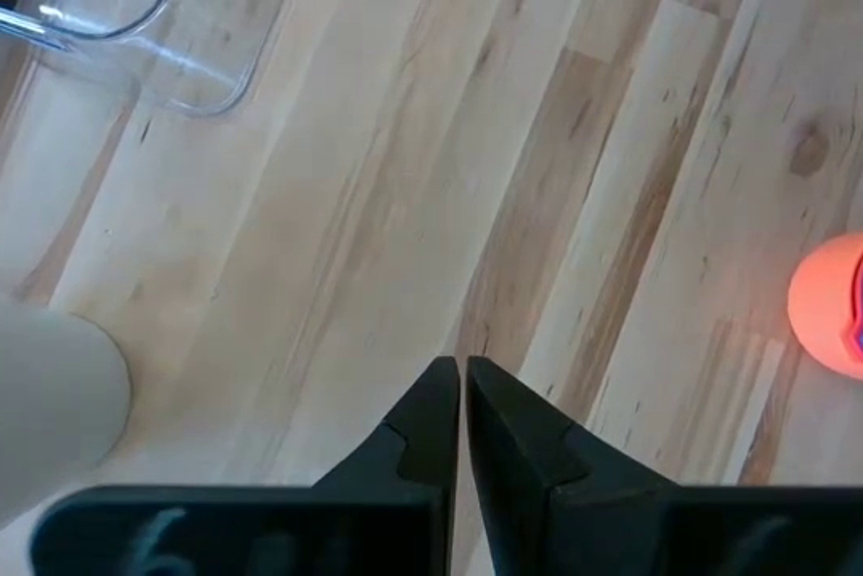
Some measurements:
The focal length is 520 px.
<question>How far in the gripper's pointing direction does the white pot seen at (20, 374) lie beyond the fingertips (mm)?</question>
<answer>Roughly 82 mm.</answer>
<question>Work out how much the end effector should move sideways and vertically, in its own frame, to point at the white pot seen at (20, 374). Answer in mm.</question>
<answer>Left by 167 mm / down by 44 mm.</answer>
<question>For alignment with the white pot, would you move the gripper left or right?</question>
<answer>Left.</answer>
